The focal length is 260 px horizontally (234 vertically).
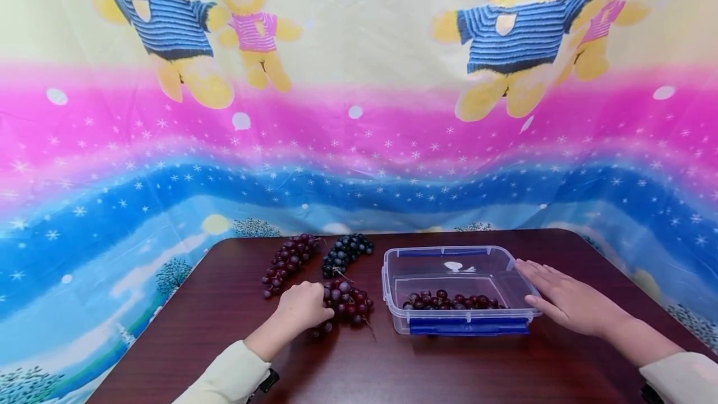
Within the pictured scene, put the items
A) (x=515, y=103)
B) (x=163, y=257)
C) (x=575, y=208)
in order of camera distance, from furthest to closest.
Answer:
(x=575, y=208) > (x=163, y=257) > (x=515, y=103)

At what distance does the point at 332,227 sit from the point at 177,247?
1.262 ft

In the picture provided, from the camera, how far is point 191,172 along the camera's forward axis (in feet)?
2.139

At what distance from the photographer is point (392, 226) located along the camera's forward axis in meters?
0.724

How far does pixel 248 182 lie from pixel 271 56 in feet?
0.995

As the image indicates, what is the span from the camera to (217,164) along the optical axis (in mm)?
619

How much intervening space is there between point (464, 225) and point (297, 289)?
1.645ft

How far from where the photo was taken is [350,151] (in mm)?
564

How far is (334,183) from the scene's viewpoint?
630 millimetres

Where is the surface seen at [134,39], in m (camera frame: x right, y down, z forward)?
(-0.412, -0.339, 0.492)

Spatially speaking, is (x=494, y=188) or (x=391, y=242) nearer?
(x=494, y=188)

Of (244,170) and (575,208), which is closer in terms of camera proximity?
(244,170)

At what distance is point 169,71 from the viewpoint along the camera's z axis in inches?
18.94

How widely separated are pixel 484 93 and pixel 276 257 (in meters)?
0.572

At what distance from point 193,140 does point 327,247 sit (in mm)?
430

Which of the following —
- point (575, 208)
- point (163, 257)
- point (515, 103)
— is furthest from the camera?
point (575, 208)

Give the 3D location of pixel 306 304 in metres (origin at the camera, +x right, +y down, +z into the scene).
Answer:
(-0.076, 0.178, 0.412)

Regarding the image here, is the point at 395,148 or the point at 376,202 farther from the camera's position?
the point at 376,202

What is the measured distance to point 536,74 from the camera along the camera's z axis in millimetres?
443

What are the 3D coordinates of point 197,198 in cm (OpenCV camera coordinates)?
(-41.4, -1.0, 69.4)

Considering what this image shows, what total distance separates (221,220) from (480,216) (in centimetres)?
72.2

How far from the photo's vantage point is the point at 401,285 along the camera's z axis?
1.990 ft

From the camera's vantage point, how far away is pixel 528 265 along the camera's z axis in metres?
0.486
